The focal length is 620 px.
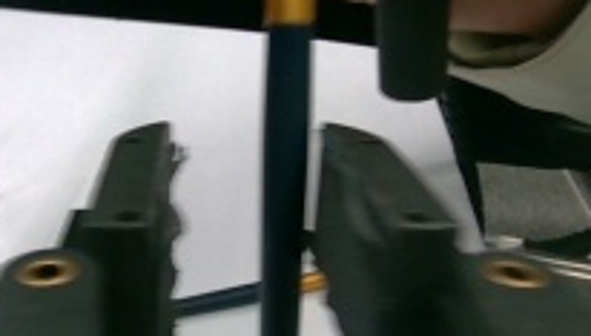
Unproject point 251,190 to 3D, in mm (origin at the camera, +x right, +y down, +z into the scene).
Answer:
(-25, 12, 332)

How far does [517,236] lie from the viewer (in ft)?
4.88

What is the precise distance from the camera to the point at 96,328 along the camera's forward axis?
62mm

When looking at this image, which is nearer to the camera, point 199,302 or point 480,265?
point 480,265

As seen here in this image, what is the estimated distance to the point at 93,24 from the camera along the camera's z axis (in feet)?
1.68

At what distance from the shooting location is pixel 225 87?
17.21 inches

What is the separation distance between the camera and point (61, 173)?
0.32 metres

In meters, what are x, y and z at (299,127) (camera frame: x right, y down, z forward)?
(0.000, -0.006, 0.089)

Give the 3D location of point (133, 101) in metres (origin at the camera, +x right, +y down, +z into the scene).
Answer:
(-0.107, -0.043, 0.400)

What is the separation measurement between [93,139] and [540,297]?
31.6 centimetres

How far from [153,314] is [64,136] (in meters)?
0.30

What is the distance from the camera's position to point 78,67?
43.5cm

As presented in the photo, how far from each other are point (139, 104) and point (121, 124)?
1.16 inches

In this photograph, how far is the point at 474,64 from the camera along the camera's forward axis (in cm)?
29.6

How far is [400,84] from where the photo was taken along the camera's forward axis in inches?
9.44

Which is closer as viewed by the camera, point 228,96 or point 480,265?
point 480,265

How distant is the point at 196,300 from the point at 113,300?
0.590 ft

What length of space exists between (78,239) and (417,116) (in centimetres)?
37.7

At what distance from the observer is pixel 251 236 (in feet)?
0.98

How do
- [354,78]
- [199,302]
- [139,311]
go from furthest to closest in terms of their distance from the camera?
[354,78]
[199,302]
[139,311]

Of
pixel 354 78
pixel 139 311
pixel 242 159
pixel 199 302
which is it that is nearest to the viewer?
pixel 139 311

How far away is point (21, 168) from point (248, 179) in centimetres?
12.3

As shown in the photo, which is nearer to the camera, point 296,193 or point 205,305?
point 296,193
